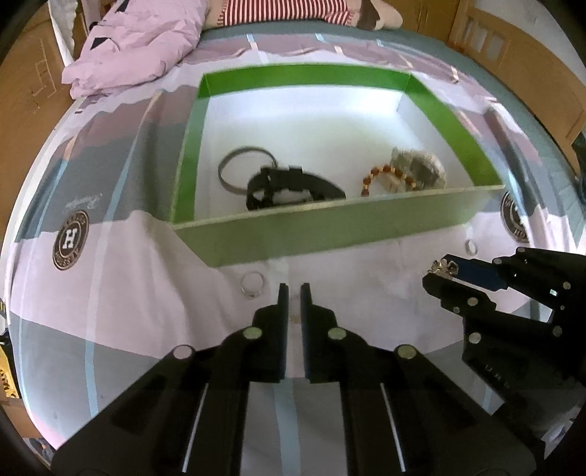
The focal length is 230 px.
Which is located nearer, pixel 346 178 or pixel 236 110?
pixel 346 178

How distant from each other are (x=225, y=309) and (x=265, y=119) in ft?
0.72

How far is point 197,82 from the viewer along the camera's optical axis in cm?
31.0

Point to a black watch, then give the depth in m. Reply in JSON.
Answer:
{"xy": [293, 185], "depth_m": 0.155}

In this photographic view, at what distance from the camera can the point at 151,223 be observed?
178 millimetres

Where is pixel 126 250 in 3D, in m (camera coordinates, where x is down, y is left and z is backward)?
(0.017, 0.160, -0.173)

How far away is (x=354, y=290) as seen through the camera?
0.17m

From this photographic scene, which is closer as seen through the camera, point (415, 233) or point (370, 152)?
point (415, 233)

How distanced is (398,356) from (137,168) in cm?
29.2

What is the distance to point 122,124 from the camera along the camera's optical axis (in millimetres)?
263

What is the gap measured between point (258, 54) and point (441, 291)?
1.639ft

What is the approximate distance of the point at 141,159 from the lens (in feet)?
0.72

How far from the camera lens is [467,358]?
7.6cm

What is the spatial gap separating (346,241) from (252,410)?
147mm

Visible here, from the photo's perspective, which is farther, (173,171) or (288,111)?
(288,111)

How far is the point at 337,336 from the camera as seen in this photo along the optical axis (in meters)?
0.08

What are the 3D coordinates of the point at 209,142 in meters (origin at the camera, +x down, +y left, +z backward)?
(-0.100, 0.092, -0.223)

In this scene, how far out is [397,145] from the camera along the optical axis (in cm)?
24.3
